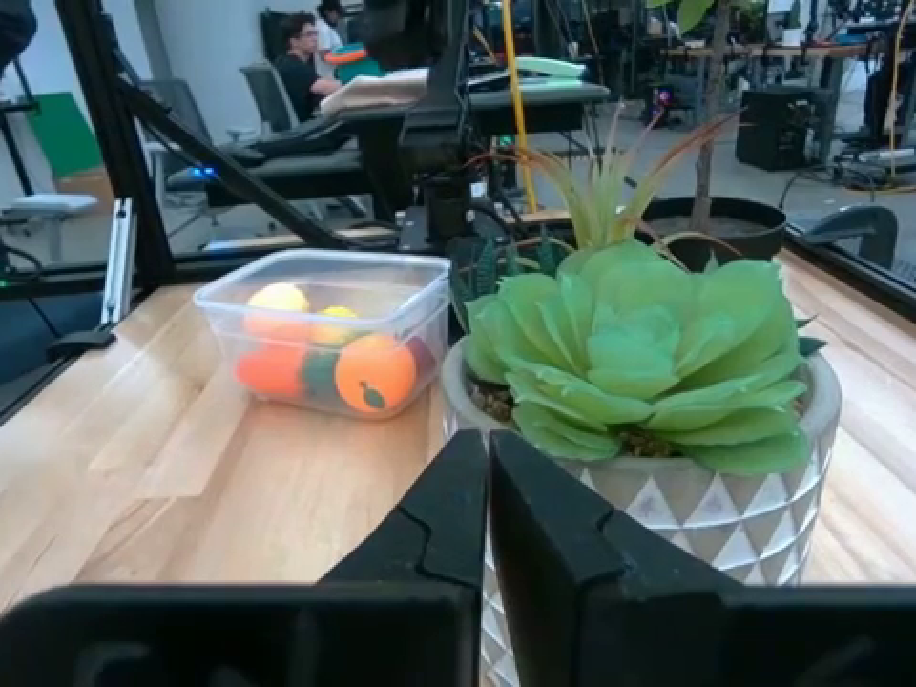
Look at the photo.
Question: Edge to edge, how wide is the fruit near 376,369 (cm)?
Answer: 5.4 centimetres

